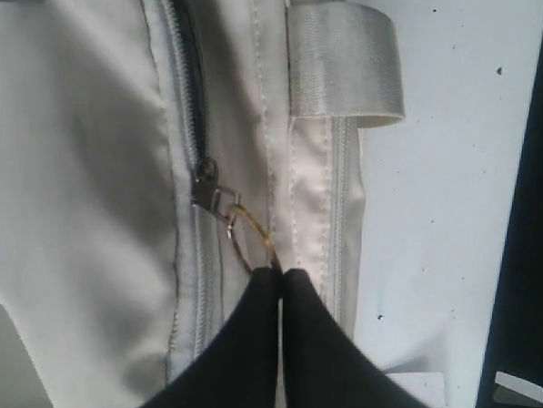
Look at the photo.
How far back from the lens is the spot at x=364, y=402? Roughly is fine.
6 centimeters from the camera.
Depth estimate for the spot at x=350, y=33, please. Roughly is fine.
I'd estimate 16 centimeters.
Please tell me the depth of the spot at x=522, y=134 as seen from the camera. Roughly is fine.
Somewhere near 30 centimeters.
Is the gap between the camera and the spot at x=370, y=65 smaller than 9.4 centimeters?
no
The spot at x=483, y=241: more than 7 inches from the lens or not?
yes
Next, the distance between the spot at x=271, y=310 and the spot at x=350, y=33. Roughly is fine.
Best guess: 11 centimeters.
